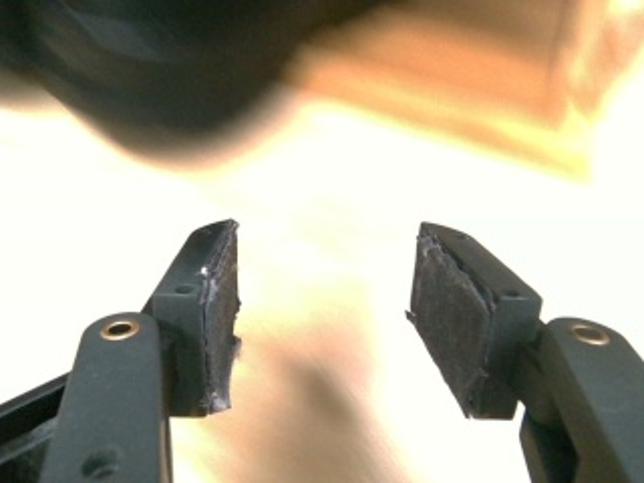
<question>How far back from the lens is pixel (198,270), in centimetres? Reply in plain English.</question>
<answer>Approximately 8.0 cm.</answer>
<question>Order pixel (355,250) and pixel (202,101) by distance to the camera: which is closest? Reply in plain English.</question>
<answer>I'd say pixel (355,250).</answer>
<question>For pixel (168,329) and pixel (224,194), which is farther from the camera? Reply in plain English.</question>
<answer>Pixel (224,194) sits farther back.</answer>
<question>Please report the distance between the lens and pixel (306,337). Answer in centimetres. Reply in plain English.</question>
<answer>It's roughly 14.3 cm from the lens.</answer>
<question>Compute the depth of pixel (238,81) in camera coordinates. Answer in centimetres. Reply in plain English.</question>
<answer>Depth: 19.7 cm.</answer>
